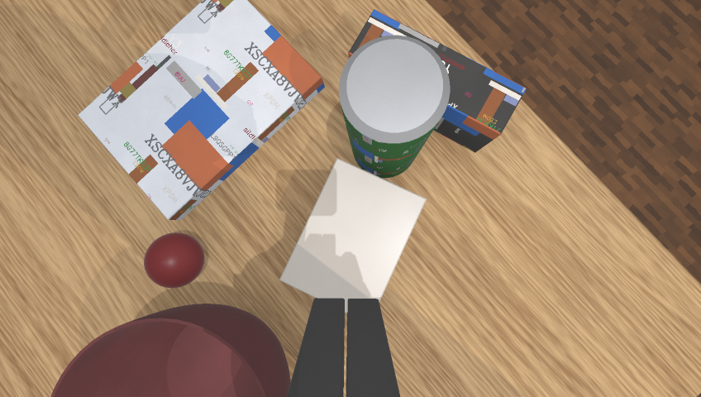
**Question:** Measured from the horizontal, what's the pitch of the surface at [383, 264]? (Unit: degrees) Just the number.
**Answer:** 0

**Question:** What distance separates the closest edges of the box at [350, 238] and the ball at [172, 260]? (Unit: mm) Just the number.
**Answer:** 72

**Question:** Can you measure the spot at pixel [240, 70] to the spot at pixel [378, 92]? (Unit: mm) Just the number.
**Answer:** 167

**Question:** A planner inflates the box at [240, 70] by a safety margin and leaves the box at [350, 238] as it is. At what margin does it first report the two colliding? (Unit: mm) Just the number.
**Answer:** 65

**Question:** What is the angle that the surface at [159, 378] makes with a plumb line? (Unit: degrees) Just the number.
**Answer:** 22

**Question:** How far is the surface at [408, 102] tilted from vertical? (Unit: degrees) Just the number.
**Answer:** 90

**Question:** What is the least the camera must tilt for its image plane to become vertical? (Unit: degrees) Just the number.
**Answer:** 85

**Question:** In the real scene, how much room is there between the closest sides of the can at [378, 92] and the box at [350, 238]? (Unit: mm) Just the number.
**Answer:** 6

